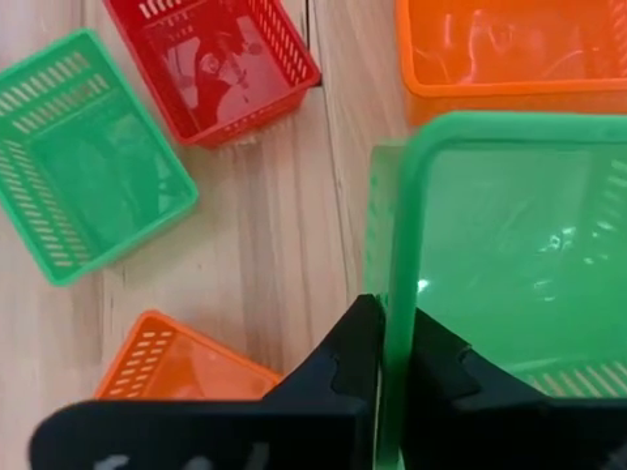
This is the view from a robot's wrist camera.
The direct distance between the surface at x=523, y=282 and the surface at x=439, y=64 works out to 10 inches.
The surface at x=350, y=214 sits 14 inches from the camera.
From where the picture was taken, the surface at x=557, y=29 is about 14 inches away.
